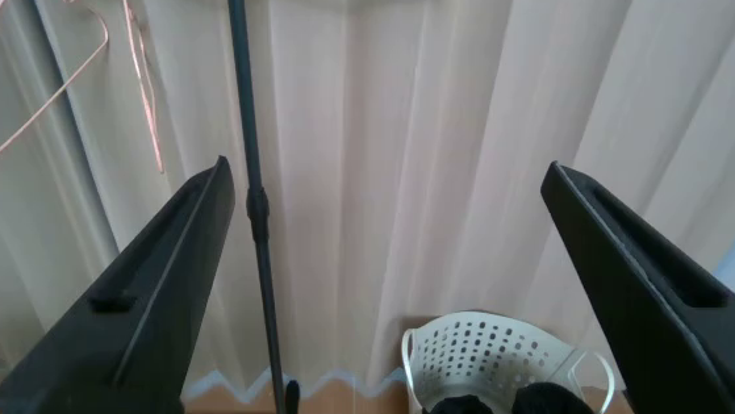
<question>What distance is the spot at pixel (506, 197) from the camera at, in centimetres?</question>
<answer>Depth: 92.2 centimeters.</answer>
<question>In this picture, how far from the camera is the spot at pixel (601, 161), in centimetres?</question>
<answer>Around 86.6 centimeters.</answer>
<question>From this vantage point, how far off is the spot at pixel (610, 41), in centimetres?</question>
<answer>That's 73.1 centimeters.</answer>
<question>Please determine how far apart the spot at pixel (53, 312) and the spot at pixel (296, 329) are. Answer in centimetres.</question>
<answer>60.5 centimeters</answer>
<question>Please report the distance between the lens and the spot at pixel (8, 65). Answer in centimetres.</question>
<answer>71.5 centimeters or so.</answer>
<question>Is the spot at pixel (296, 329) farther from the camera than the spot at pixel (495, 32)?</question>
<answer>yep</answer>
<question>Say how far the spot at pixel (610, 41) is from the spot at pixel (601, 161). Answer in centimetres.</question>
<answer>24.1 centimeters</answer>
